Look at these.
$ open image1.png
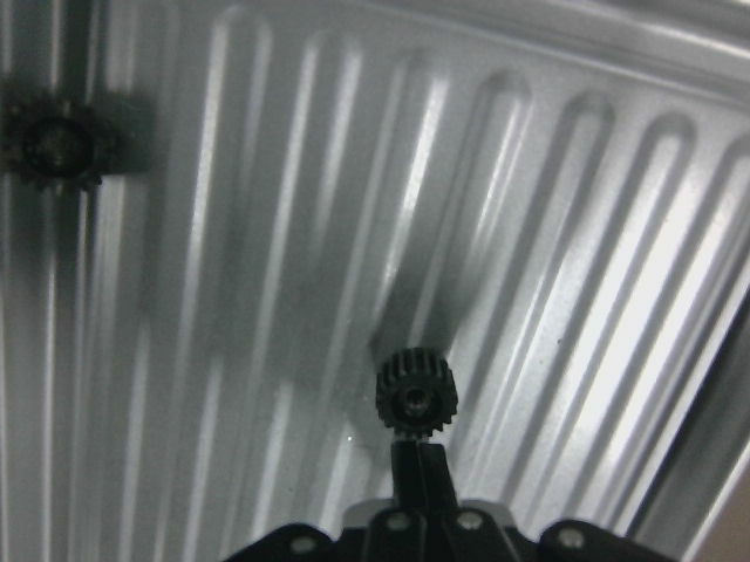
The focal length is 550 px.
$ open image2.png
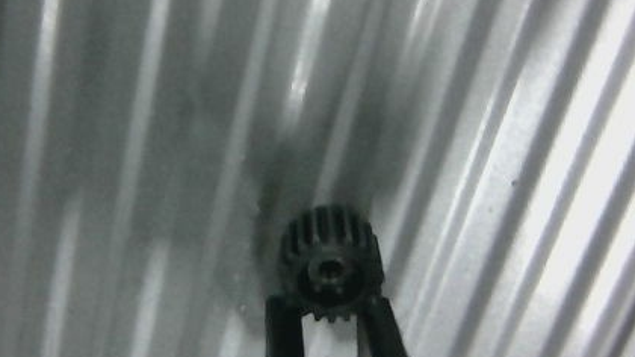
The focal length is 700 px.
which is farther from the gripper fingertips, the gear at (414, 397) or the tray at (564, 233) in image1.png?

the tray

